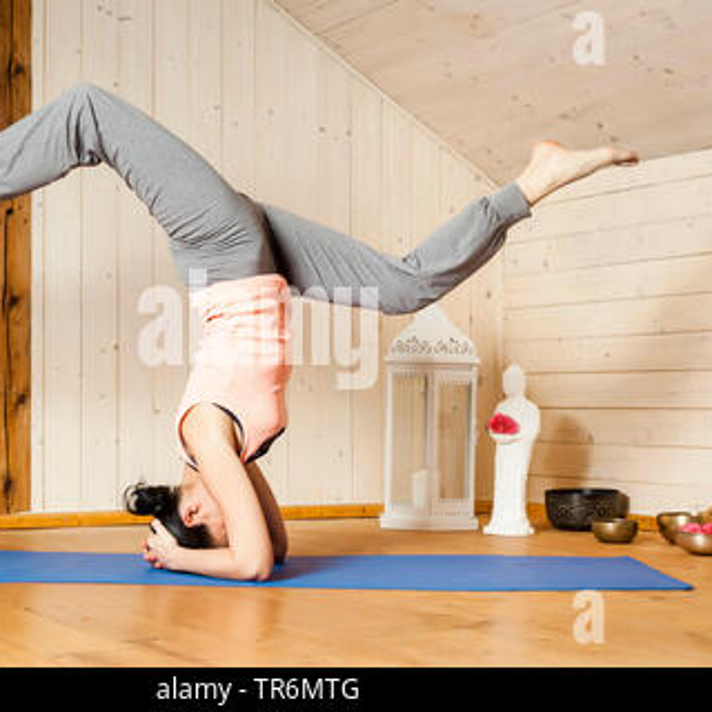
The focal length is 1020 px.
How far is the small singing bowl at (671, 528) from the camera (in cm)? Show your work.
Edge pixels: (655, 519), (699, 519)
True size ~ 14.3 cm
Size in the image = 699 - 655 = 44 px
Distance = focal length * true size / size in the image = 1020 * 14.3 / 44 = 331.5 cm
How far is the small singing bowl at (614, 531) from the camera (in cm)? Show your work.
Edge pixels: (591, 531), (637, 531)
True size ~ 15.4 cm
Size in the image = 637 - 591 = 46 px
Distance = focal length * true size / size in the image = 1020 * 15.4 / 46 = 341.5 cm
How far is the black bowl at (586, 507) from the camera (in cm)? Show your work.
Edge pixels: (544, 509), (629, 509)
True size ~ 30.8 cm
Size in the image = 629 - 544 = 85 px
Distance = focal length * true size / size in the image = 1020 * 30.8 / 85 = 369.6 cm
